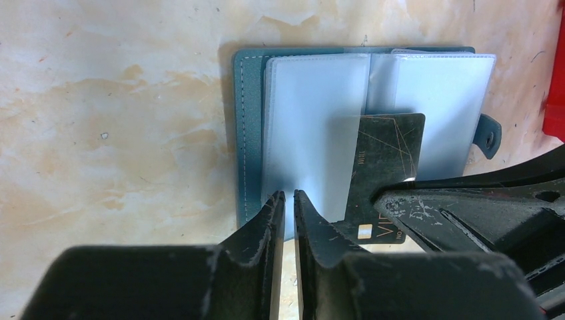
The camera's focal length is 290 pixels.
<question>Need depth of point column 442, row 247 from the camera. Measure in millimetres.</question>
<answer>168</answer>
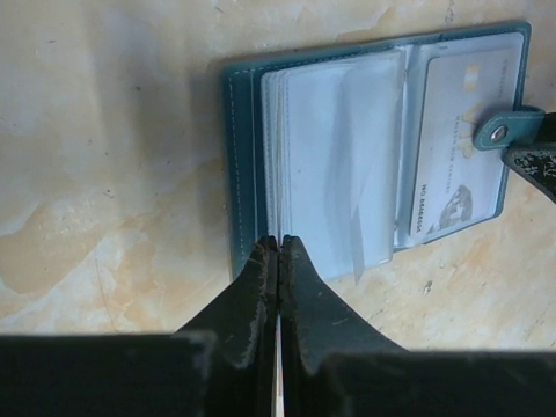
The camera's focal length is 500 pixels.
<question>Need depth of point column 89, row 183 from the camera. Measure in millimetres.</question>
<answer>167</answer>
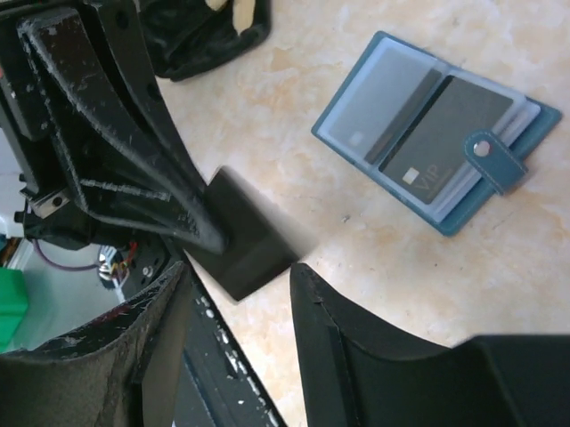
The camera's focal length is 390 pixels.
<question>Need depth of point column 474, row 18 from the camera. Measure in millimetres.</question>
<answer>302</answer>
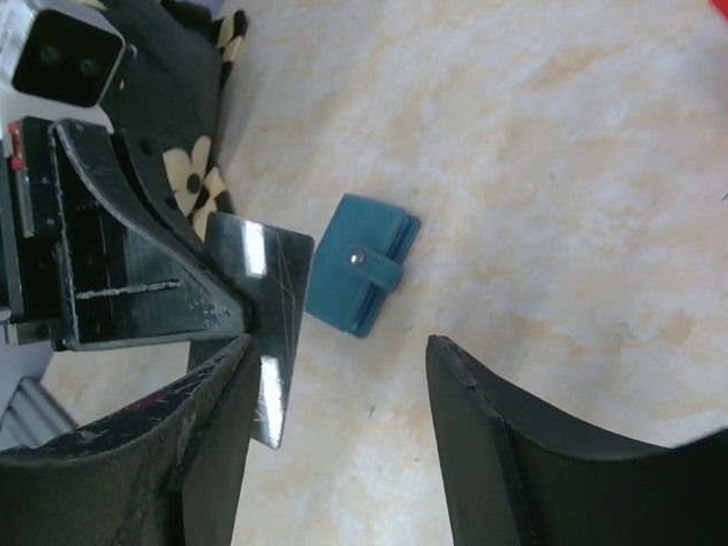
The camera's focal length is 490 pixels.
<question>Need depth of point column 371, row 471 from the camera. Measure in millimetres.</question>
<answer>334</answer>
